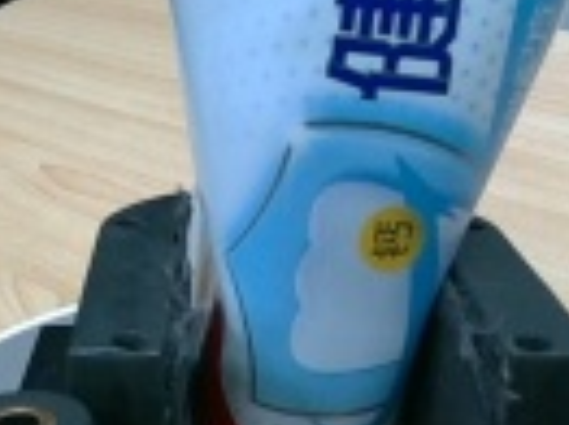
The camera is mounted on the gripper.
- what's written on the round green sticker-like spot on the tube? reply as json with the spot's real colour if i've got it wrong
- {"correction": "the round spot is yellow, not green", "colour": "yellow", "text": "small dark characters, too blurry to read"}
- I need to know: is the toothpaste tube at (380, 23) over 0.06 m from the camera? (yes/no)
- yes
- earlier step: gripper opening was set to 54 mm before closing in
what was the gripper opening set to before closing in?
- it was set to 54 mm.
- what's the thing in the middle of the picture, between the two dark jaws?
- it's a light blue and white squeeze tube that looks like toothpaste.
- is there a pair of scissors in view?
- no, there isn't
